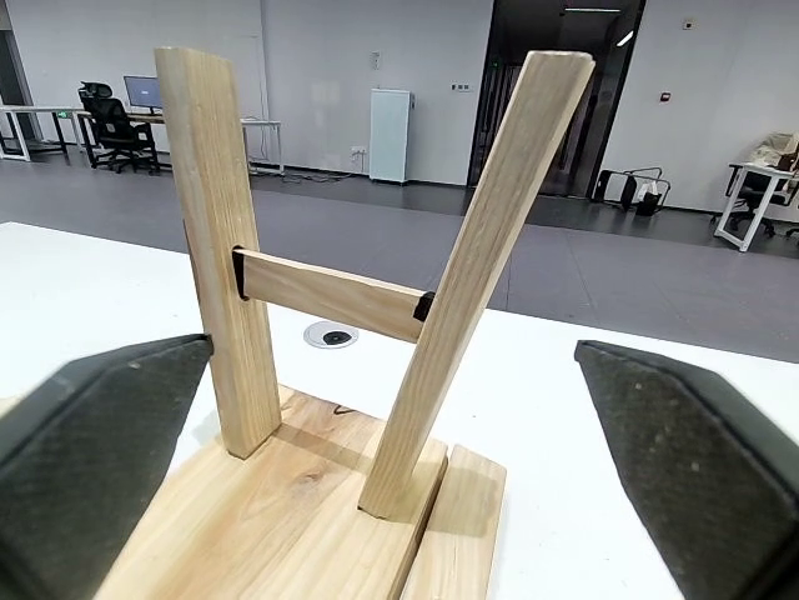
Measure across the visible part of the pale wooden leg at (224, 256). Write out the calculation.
True size ≈ 20.8 cm
Edge pixels: (192, 50), (254, 449)
Size in the image = √((254 - 192)² + (449 - 50)²) = 404 px
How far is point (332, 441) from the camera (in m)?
0.240
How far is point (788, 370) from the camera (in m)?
0.393
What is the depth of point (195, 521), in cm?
19.0
